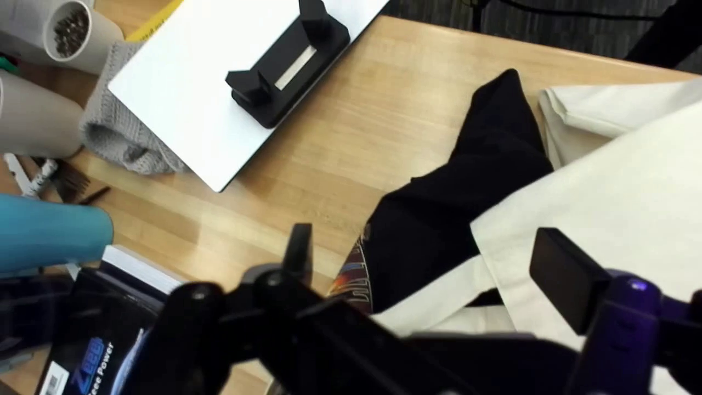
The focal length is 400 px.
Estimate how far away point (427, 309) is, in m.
0.27
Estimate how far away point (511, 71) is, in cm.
37.2
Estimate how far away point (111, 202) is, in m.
0.53
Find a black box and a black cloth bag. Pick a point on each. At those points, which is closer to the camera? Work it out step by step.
Black box: at (81, 334), depth ≈ 44.0 cm
Black cloth bag: at (422, 236), depth ≈ 34.2 cm
Comparison: 34.2 < 44.0
Answer: black cloth bag
